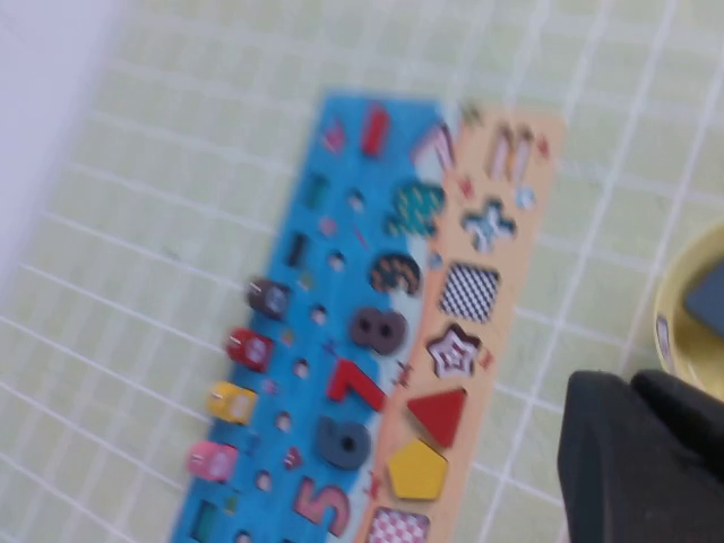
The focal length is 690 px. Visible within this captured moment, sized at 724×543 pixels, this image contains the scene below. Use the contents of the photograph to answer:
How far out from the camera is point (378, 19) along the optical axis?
0.55 metres

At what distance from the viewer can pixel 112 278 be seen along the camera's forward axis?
0.58 meters

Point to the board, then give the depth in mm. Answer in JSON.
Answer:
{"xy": [343, 294], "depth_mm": 474}

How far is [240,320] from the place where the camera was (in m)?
0.51

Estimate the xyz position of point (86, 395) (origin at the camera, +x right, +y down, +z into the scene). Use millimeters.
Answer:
(-219, 92, 548)

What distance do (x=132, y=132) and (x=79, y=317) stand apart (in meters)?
0.17

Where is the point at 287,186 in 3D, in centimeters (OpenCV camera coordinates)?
(-5.8, -7.1, 52.9)

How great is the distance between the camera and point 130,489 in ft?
1.65

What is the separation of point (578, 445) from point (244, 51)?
1.810 feet

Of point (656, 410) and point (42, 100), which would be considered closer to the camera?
point (656, 410)

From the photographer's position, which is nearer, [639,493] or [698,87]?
[639,493]

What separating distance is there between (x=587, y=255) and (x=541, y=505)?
0.15 m

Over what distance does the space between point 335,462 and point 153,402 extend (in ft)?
0.55

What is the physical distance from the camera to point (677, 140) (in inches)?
16.54

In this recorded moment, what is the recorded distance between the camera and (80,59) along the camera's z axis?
2.068 ft

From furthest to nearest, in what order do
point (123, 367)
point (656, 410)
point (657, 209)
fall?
point (123, 367) > point (657, 209) > point (656, 410)

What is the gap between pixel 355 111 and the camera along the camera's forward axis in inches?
20.54

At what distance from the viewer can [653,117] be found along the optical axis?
43.1 centimetres
